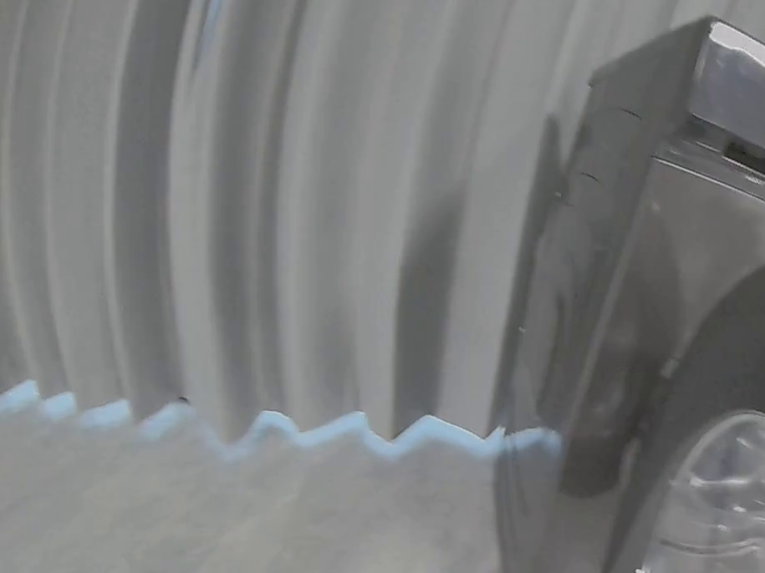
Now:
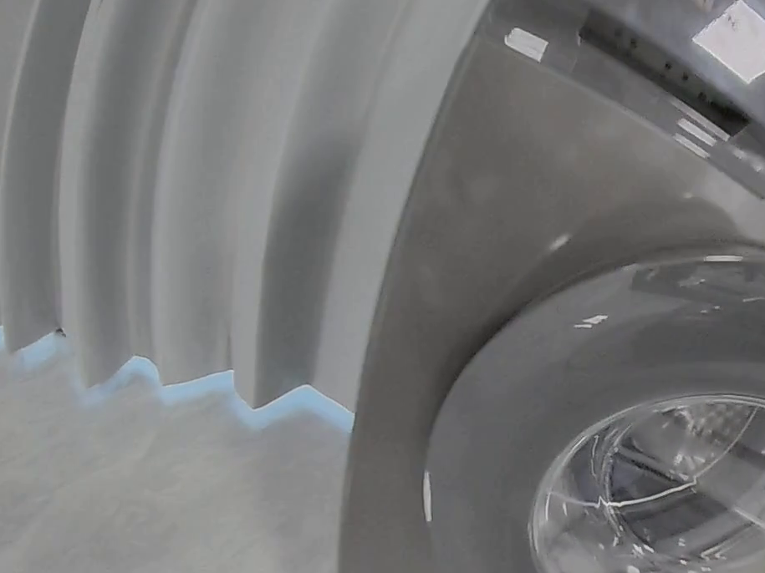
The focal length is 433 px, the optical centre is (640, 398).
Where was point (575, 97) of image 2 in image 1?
[723, 193]
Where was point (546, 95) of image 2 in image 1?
[704, 194]
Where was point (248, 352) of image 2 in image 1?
[384, 395]
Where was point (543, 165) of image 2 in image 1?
[704, 241]
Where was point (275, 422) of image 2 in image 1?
[409, 451]
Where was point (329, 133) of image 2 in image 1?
[438, 197]
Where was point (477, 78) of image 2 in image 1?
[660, 188]
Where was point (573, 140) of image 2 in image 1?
[722, 222]
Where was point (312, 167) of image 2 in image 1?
[427, 229]
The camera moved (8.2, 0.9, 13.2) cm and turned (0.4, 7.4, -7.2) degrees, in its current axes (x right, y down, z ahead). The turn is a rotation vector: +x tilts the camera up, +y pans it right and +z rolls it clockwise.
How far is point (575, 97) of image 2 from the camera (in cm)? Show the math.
In image 1: (723, 193)
Lens distortion: too large to triangulate
Depth by eye ≈ 21.3 cm
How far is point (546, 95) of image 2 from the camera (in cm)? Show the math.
In image 1: (704, 194)
Lens distortion: too large to triangulate
Depth by eye ≈ 20.8 cm
